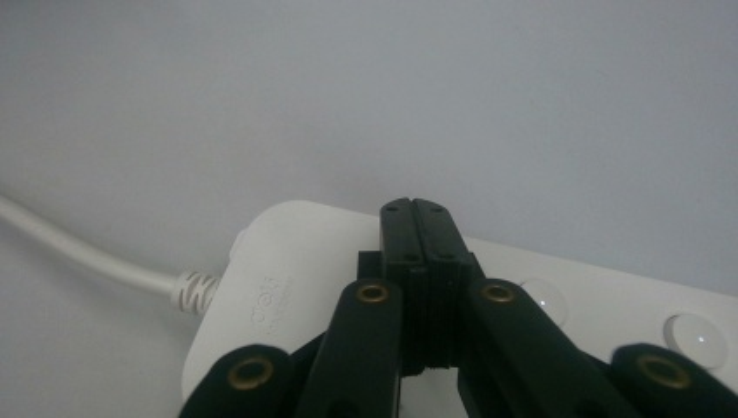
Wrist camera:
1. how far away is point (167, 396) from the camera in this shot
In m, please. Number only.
0.121
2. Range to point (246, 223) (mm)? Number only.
154
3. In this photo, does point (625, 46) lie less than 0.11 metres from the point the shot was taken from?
No.
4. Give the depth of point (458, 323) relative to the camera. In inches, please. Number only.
3.0
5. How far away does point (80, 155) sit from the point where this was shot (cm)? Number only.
16.6
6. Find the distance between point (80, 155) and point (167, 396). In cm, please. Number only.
11.4
